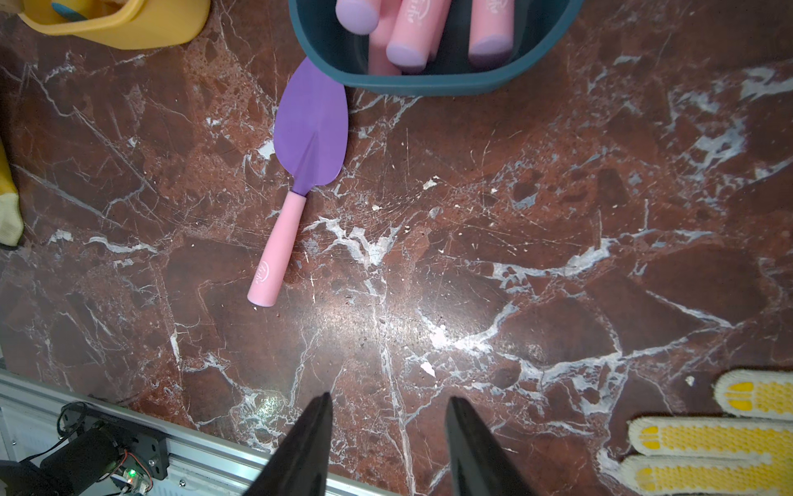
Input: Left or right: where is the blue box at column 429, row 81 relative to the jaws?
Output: right
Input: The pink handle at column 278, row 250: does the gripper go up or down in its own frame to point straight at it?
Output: down
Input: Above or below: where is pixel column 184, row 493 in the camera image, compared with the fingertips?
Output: below
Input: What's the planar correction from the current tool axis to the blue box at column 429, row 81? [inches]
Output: right by 0.9 in, up by 3.8 in
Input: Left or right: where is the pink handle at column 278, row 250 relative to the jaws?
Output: left
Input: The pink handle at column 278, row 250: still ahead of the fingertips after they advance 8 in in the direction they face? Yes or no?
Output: no
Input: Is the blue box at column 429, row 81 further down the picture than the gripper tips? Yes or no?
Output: no
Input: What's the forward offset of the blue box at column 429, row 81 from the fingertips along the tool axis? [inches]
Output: ~4.6 in
